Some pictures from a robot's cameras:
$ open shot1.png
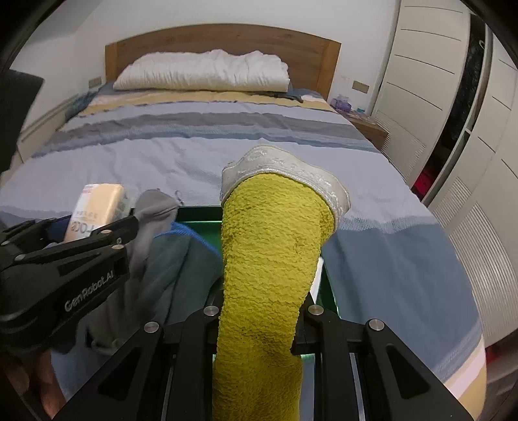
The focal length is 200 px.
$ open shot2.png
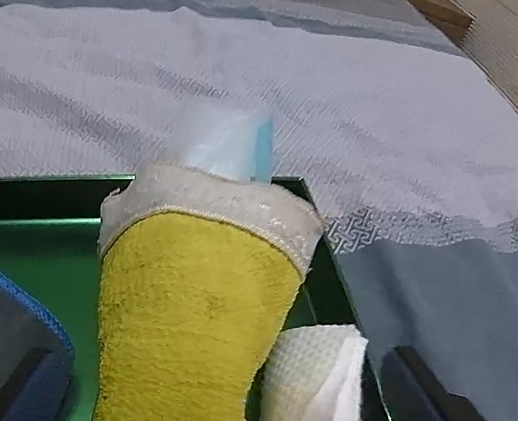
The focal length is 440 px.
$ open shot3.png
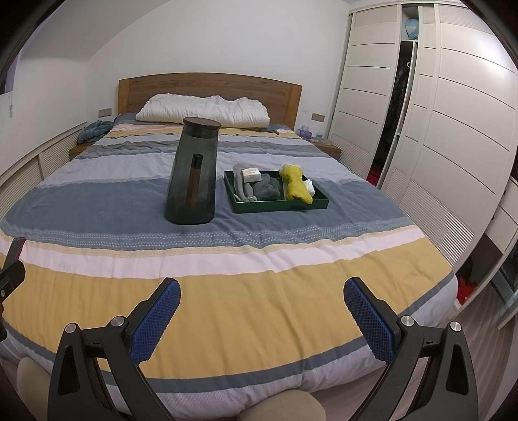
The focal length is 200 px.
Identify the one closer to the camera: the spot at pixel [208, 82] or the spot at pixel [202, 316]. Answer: spot at pixel [202, 316]
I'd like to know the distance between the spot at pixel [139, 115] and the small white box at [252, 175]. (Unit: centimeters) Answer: 119.2
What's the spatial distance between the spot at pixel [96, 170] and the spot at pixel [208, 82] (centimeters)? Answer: 133.4
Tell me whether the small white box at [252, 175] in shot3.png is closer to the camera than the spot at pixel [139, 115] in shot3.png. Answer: yes
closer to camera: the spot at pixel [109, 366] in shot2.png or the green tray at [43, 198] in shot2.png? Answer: spot at pixel [109, 366] in shot2.png
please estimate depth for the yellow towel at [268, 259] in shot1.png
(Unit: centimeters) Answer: 7.8
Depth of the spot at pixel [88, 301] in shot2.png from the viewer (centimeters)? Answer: 16.5
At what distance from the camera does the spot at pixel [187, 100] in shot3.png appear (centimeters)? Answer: 126.9
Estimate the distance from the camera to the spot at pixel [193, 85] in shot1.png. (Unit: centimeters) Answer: 79.9
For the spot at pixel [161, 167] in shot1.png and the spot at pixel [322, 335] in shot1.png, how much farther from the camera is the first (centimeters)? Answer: 28.3
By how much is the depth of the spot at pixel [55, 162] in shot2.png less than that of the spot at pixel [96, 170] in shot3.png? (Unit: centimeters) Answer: 38.4
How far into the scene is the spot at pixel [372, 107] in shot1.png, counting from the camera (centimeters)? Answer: 124.0
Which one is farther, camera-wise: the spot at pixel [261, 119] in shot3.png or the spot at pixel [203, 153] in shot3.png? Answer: spot at pixel [261, 119] in shot3.png
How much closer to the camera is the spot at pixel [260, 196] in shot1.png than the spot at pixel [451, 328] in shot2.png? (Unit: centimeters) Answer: 12.4
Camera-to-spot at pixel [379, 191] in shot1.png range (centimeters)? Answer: 39.5
